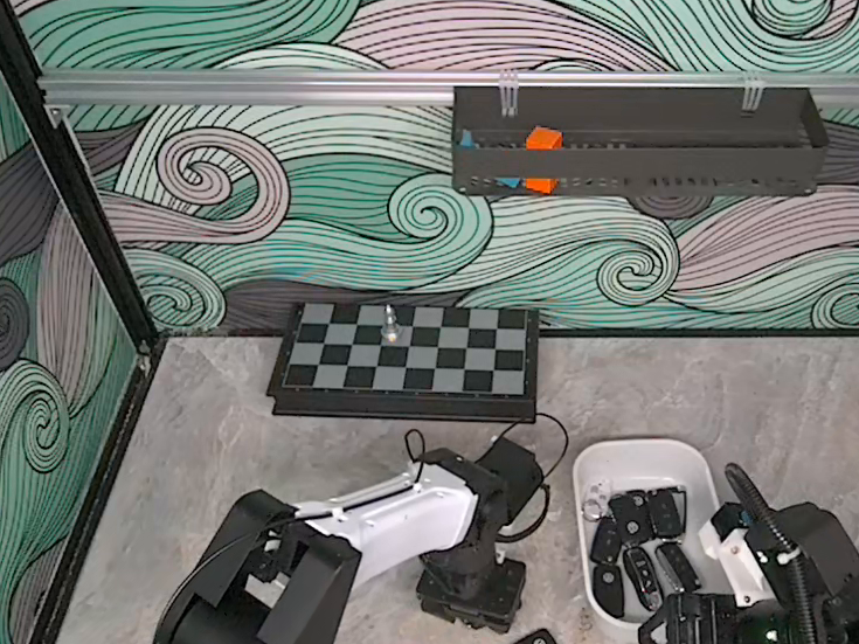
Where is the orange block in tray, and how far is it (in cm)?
(539, 138), 88.0 cm
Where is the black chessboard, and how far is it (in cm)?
(336, 360), 116.8 cm
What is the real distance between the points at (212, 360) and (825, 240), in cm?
87.1
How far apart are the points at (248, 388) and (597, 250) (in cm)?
52.1
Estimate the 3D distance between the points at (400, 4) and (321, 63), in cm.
11.2
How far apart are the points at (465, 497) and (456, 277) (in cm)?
56.5
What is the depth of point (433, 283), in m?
1.207
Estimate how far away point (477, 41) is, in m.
0.948
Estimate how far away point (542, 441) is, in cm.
111.8
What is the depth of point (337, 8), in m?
0.921
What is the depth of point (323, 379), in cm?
113.4
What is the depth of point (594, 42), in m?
0.950
